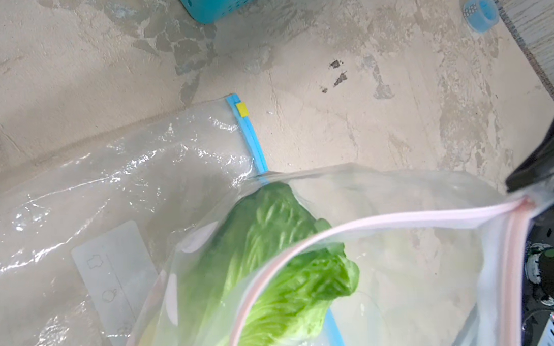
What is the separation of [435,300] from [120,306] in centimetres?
33.5

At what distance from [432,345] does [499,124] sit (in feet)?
1.04

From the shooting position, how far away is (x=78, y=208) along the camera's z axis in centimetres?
24.2

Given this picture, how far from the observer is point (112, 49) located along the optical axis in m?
0.29

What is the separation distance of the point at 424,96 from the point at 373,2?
129 mm

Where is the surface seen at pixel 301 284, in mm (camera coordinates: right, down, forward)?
(12, 58, 189)

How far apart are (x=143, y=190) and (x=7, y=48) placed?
5.77 inches

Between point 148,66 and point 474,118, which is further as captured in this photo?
point 474,118

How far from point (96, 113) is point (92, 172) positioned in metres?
0.05

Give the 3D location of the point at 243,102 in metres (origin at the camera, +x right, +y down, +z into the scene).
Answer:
(-0.036, -0.064, 0.337)

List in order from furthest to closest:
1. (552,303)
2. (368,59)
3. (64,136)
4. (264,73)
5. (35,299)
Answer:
1. (552,303)
2. (368,59)
3. (264,73)
4. (64,136)
5. (35,299)

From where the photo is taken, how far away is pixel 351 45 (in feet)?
1.41

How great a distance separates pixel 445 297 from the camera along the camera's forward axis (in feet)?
1.35

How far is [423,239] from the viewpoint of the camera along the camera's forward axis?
1.354ft

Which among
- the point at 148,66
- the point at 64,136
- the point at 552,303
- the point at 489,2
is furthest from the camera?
the point at 489,2

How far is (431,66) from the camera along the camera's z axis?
494 mm

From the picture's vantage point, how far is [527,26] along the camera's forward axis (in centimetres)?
63.5

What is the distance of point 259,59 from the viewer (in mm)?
359

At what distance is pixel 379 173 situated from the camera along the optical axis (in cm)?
40.4

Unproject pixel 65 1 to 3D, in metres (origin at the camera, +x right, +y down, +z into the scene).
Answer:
(-0.181, -0.137, 0.276)

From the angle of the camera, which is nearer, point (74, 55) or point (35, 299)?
point (35, 299)

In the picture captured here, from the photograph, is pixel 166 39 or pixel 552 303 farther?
pixel 552 303

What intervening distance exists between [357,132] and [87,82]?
280mm
